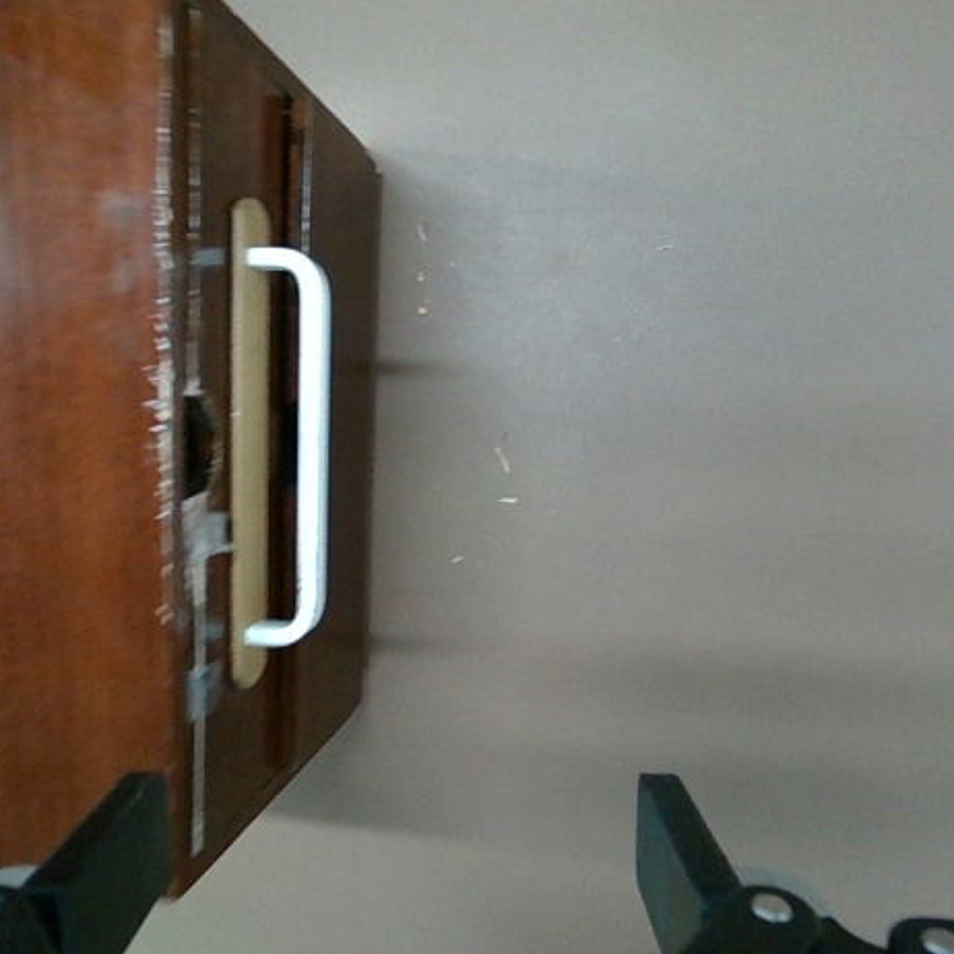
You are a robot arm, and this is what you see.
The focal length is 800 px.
The white handle at (271, 634), left of the hand or right of it? Left
How far must you still advance to be level with the white handle at (271, 634)? [cm] Roughly is fine. About 17 cm
